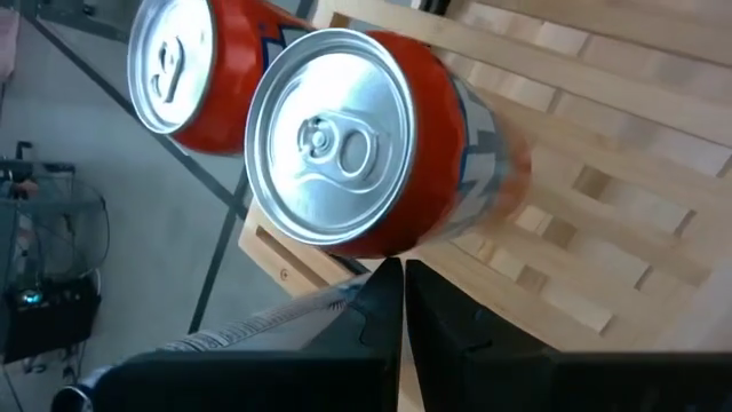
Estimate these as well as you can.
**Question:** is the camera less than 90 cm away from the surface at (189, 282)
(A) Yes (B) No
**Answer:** B

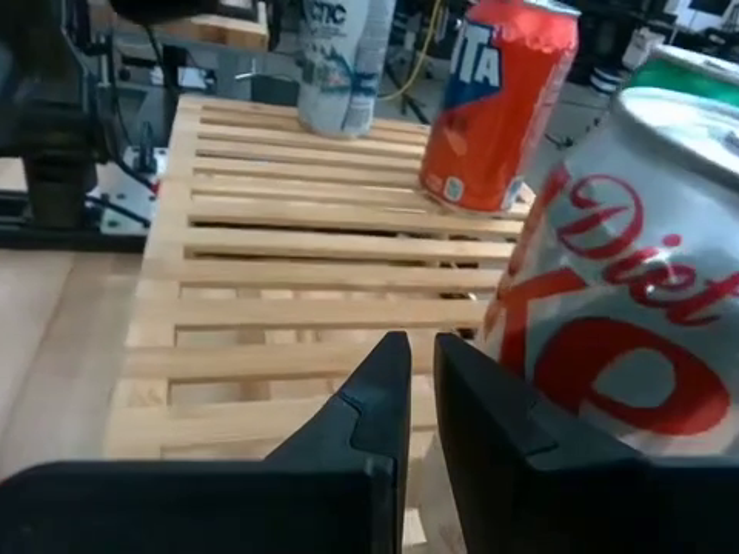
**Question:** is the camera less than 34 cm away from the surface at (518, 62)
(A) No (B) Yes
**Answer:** B

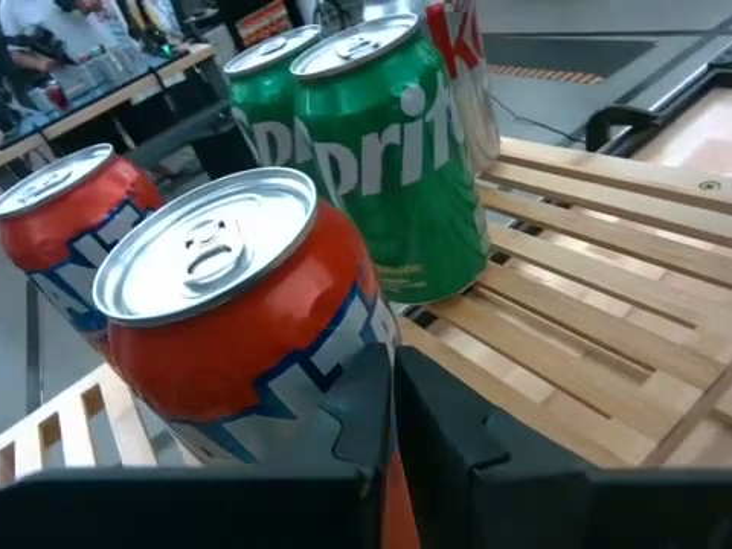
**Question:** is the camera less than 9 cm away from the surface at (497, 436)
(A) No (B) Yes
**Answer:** B

